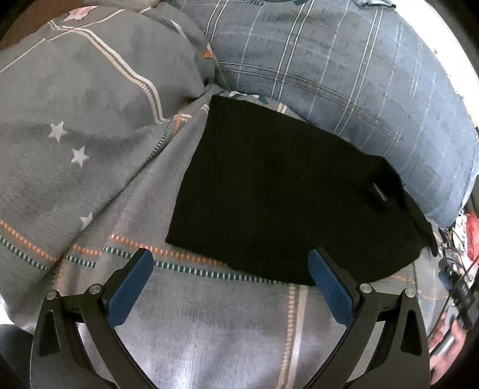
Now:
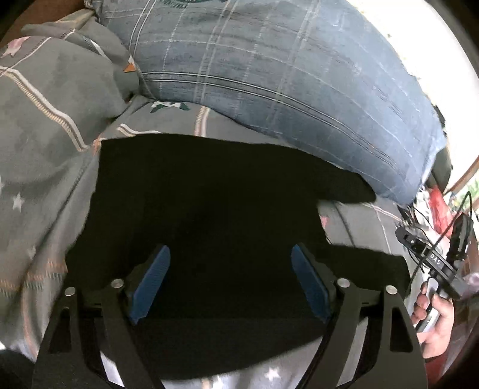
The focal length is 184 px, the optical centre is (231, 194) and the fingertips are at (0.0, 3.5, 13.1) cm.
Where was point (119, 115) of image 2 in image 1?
[197, 98]
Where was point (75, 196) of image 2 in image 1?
[153, 165]
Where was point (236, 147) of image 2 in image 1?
[319, 138]
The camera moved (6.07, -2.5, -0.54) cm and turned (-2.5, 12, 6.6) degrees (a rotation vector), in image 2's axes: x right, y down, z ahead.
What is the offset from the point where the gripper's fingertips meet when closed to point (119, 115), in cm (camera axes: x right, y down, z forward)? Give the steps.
Same point in image 1: (197, 98)
Lens distortion: too large to triangulate
Depth ≈ 24.0 cm
Right of the camera ≈ -18.4 cm
Down from the camera ≈ -12.8 cm
From the fingertips = (right, down, depth) − fingertips = (-18.4, -12.8, 24.0) − (0.0, 3.5, 13.1) = (-18.4, -16.3, 10.9) cm
Would closing now pinch that exact spot? no
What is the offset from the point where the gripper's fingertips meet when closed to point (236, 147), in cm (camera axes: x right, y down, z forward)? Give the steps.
Same point in image 1: (319, 138)
Lens distortion: too large to triangulate
Depth ≈ 25.6 cm
Right of the camera = (x − centre x) × depth / focal length = (236 − 231) × 25.6 / 184 = 0.7 cm
Down from the camera = (y − centre y) × depth / focal length = (147 − 194) × 25.6 / 184 = -6.5 cm
From the fingertips = (right, down, depth) − fingertips = (0.7, -6.5, 25.6) − (0.0, 3.5, 13.1) = (0.7, -10.0, 12.5) cm
Would closing now pinch that exact spot? no
